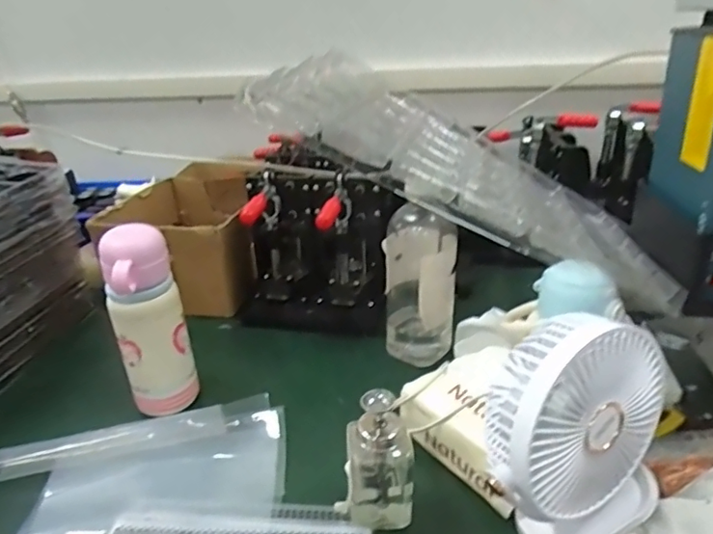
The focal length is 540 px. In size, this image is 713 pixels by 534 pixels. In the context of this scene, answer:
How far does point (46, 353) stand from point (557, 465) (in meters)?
0.711

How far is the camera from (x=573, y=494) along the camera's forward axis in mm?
394

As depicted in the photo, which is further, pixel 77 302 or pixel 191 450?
pixel 77 302

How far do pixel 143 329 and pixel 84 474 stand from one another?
6.08 inches

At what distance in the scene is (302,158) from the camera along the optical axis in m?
0.877

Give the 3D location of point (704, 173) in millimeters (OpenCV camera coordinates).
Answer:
(308, -82, 491)

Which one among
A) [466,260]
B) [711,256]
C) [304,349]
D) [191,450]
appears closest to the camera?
[711,256]

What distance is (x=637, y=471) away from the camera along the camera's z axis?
0.434 meters

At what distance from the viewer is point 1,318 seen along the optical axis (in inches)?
26.96

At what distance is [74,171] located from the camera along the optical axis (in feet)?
3.947

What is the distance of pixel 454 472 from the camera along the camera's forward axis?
0.515 metres

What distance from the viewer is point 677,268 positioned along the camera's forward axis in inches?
20.38

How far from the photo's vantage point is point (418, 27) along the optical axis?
167.7cm

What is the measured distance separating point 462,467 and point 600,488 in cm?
12.8

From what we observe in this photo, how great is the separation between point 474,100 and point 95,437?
2.959ft

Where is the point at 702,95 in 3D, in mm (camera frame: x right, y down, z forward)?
(309, -153, 496)

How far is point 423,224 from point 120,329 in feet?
1.170

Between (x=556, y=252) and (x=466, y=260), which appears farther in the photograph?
(x=466, y=260)

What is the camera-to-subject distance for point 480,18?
5.803 ft

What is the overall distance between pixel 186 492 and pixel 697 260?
52.1 cm

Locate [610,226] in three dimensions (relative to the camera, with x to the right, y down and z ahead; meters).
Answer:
(0.338, -0.053, 0.732)

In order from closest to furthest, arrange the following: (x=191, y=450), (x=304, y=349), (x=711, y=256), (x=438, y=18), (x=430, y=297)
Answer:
(x=711, y=256) < (x=191, y=450) < (x=430, y=297) < (x=304, y=349) < (x=438, y=18)

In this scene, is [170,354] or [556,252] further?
[170,354]
